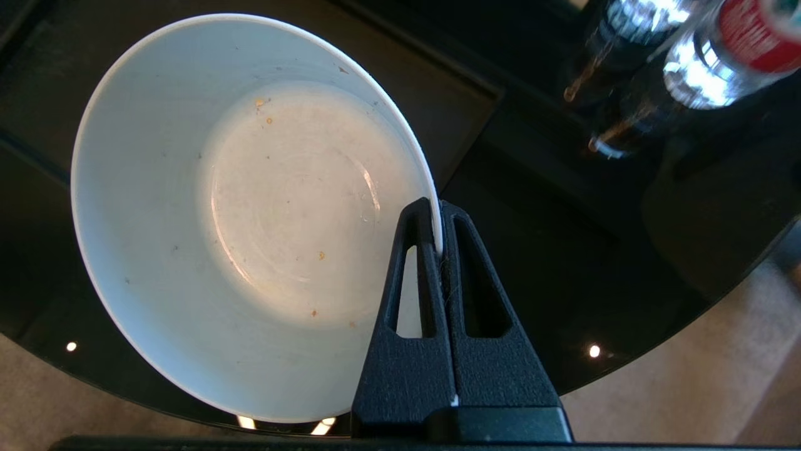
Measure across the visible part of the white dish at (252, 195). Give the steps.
Real size ≈ 12.1 cm
Edges: (153, 365), (339, 50)
Size in pixels = √((339 - 153)² + (365 - 50)²) = 366 px
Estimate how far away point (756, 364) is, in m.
0.71
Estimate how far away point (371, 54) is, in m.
0.34
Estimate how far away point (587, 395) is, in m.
0.71
